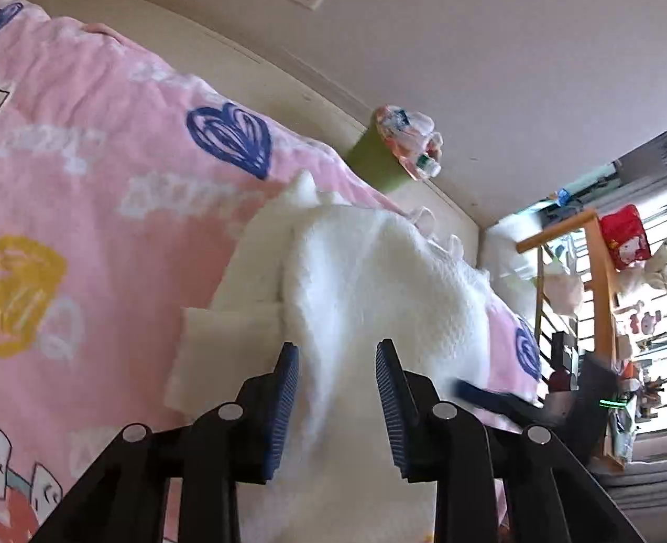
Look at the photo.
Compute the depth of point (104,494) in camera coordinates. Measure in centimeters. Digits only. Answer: 4.7
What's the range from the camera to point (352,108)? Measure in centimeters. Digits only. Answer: 118.1
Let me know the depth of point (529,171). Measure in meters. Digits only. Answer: 1.094
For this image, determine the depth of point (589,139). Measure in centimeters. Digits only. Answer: 84.7
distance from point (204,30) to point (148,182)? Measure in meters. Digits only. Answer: 1.223
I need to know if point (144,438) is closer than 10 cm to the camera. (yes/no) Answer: yes
